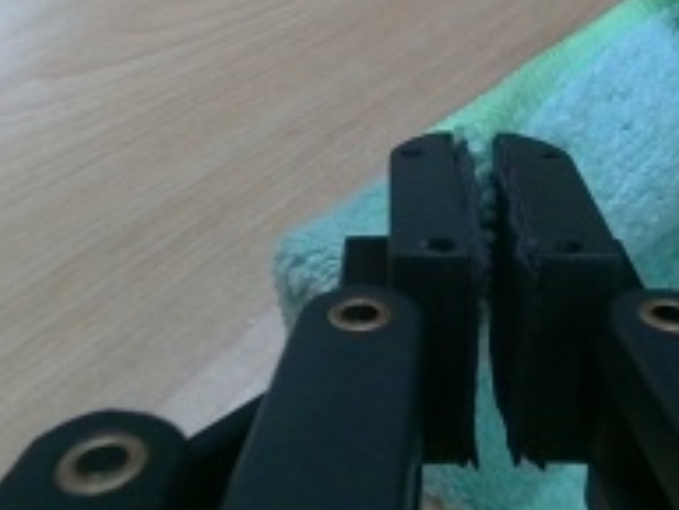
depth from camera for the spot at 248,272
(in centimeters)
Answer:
about 19.5 cm
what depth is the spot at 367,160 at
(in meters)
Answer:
about 0.217 m
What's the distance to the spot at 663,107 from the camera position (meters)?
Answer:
about 0.130 m
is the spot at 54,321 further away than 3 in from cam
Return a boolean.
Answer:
true
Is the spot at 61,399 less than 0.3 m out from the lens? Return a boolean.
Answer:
true
